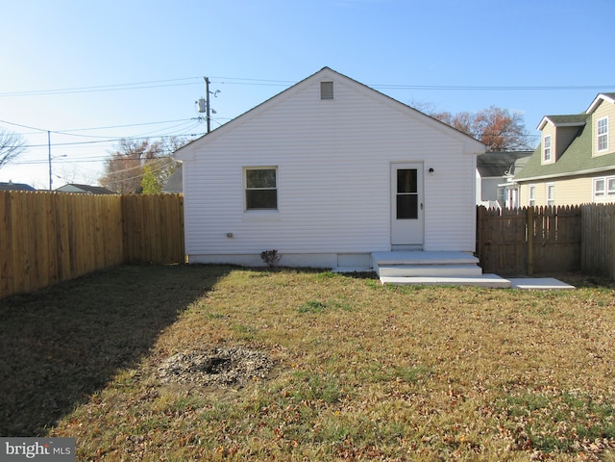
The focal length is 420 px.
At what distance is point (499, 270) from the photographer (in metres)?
10.2

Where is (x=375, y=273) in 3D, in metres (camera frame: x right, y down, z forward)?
(1.57, 0.99, 9.73)

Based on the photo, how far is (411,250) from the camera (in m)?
10.6

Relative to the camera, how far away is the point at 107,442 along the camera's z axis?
292cm

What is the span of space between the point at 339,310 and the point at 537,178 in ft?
54.1

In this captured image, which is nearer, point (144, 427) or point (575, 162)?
point (144, 427)

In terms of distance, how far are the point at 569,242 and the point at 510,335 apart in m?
6.29

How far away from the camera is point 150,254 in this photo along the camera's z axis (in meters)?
11.6

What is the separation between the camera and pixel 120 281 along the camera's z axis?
341 inches

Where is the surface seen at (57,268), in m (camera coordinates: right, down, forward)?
(-4.78, 0.71, 8.04)

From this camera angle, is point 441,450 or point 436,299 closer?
point 441,450

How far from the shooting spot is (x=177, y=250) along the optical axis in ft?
38.2

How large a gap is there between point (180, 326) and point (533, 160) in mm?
20183

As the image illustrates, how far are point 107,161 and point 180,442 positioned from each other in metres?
54.4

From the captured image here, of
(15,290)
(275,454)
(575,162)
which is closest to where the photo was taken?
(275,454)

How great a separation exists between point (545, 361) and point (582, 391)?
686 mm

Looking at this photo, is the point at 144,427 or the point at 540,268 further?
the point at 540,268

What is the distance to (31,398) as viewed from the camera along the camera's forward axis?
11.5 ft

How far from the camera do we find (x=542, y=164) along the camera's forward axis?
19.1m

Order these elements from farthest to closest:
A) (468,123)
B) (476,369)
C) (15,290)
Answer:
(468,123)
(15,290)
(476,369)

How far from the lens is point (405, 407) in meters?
3.36

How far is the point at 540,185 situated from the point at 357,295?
16.0 meters

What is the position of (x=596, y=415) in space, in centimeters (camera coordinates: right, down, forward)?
(220, 140, 321)
